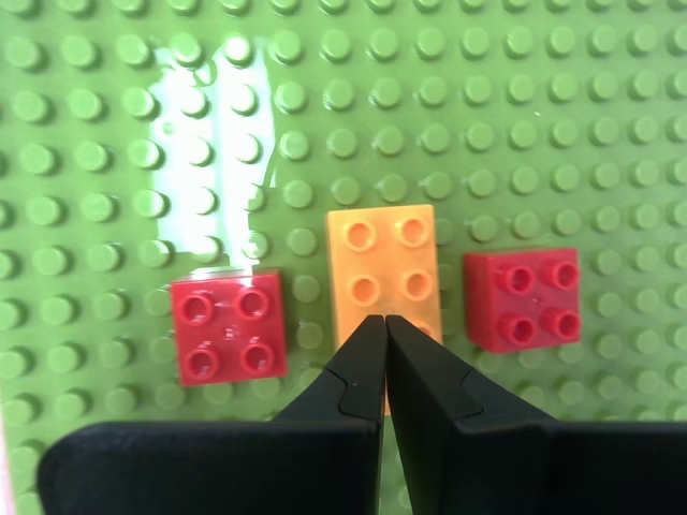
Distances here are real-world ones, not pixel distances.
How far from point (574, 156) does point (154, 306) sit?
16.3 cm

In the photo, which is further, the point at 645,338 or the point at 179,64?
the point at 645,338

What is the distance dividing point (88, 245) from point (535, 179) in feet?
0.528

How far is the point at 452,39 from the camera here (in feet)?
0.492

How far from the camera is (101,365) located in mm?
149

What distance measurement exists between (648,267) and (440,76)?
110mm

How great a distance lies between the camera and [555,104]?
0.510 feet

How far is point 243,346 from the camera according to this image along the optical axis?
13.6 cm

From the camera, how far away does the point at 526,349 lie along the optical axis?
0.148 metres

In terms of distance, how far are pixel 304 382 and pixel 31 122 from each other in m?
0.128

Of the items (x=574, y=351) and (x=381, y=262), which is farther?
(x=574, y=351)

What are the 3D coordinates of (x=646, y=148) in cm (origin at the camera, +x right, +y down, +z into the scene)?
(11.4, -4.2, 16.1)

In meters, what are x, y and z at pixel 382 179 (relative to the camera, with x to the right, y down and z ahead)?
(0.011, -0.028, 0.151)

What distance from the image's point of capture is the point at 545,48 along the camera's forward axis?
6.06 inches

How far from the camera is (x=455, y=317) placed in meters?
0.160

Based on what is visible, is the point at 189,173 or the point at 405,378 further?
the point at 189,173

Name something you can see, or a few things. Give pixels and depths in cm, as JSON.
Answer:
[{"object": "yellow brick", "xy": [381, 263], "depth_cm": 13.1}, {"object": "green baseplate", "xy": [108, 161], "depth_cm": 14.3}]

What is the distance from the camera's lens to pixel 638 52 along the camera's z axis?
15.8 centimetres
